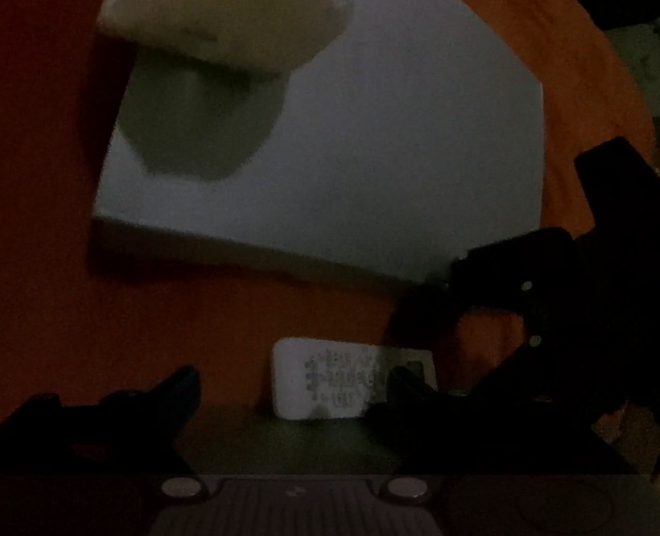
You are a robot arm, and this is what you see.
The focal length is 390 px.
What is the depth value of the spot at pixel (31, 130)?
approx. 13.0 centimeters

What is the depth value of the spot at pixel (157, 280)?
approx. 16.7 centimeters

What is the depth value of the spot at pixel (189, 211)?
approx. 14.6 centimeters

What is the depth value of the spot at pixel (52, 157)?
approx. 13.7 centimeters

What is the depth value of the spot at pixel (132, 328)?
approx. 16.1 centimeters

What is the depth value of the spot at pixel (207, 489)?
approx. 5.7 centimeters

how far between the spot at pixel (52, 157) and the spot at pixel (31, 130)
approx. 1.9 centimeters

